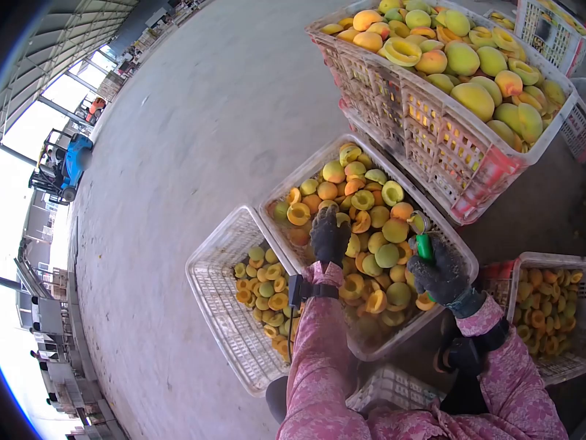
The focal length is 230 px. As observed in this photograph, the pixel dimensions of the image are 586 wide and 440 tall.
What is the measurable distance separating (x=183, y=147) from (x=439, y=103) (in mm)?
1707

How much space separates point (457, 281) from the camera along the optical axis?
219mm

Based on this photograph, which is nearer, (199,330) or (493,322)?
(493,322)

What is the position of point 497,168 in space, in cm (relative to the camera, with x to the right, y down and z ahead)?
(27.0, -7.4, 20.2)

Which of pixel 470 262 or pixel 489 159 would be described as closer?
pixel 489 159

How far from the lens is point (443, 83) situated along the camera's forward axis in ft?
0.743

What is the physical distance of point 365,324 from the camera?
1.713ft

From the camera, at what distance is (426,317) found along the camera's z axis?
41.7 centimetres

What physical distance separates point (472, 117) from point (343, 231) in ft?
1.191

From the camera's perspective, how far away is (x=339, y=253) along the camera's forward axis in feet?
1.528

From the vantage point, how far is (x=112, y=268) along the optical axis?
1.724 meters

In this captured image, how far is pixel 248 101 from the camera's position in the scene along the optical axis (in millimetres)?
1312

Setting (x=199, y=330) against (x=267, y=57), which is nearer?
(x=199, y=330)

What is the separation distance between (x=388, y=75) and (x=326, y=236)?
0.349m

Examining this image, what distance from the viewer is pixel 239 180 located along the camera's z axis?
1.121 metres

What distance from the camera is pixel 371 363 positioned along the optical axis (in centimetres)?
65.5

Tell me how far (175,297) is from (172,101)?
6.627 feet

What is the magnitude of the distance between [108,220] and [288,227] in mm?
2671

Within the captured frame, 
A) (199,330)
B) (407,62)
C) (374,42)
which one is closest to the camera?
(407,62)

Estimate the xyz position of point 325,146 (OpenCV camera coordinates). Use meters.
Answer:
(0.092, -0.213, 0.627)

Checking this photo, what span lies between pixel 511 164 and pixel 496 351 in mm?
254

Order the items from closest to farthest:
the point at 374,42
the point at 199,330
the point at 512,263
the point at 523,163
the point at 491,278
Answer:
1. the point at 523,163
2. the point at 374,42
3. the point at 512,263
4. the point at 491,278
5. the point at 199,330

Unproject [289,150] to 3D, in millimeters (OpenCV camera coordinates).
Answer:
(-21, -325, 1028)
